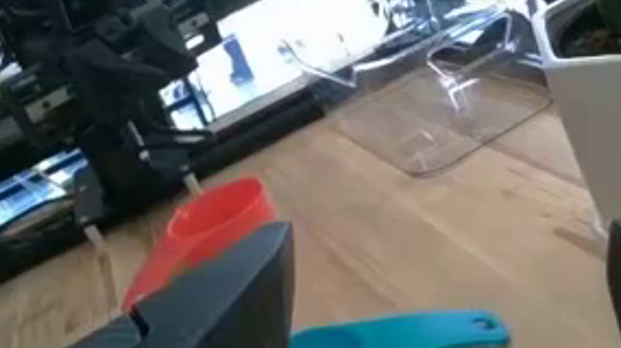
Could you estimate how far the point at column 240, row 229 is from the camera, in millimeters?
approximately 519 millimeters
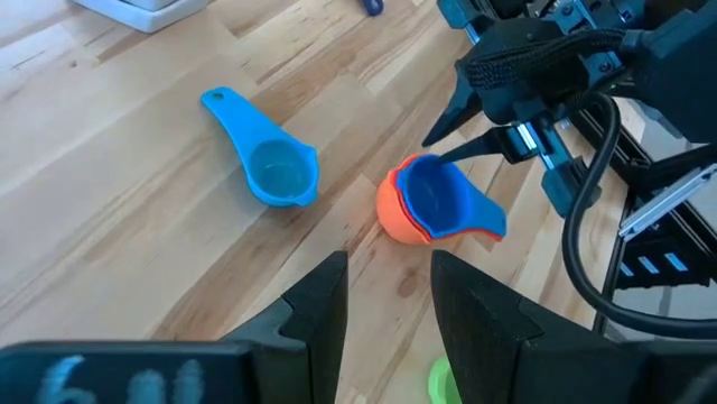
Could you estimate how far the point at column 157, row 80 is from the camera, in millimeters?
approximately 313 millimeters
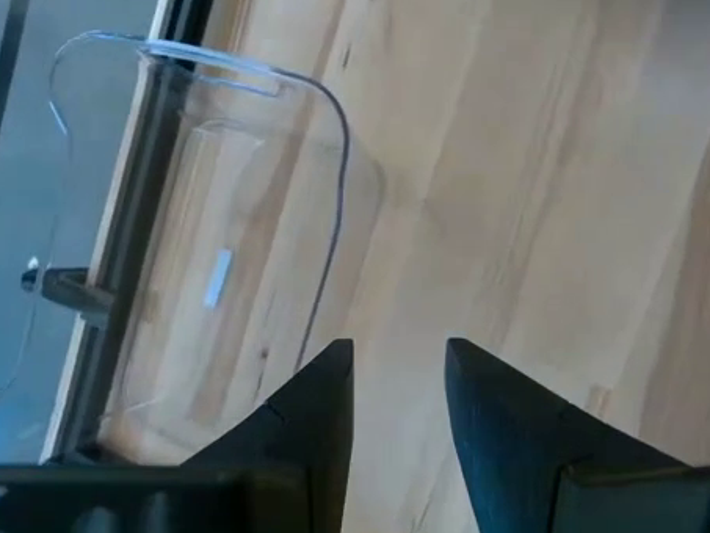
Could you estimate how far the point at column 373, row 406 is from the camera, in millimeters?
approximately 318 millimeters
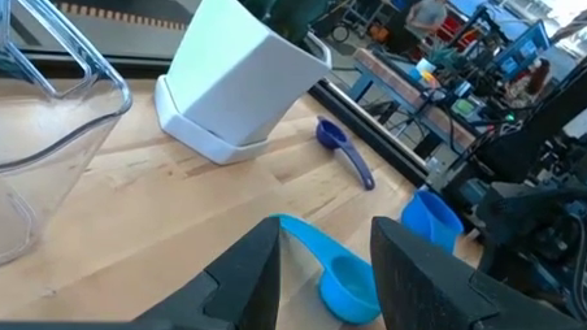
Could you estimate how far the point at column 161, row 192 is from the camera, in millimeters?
approximately 336 millimeters
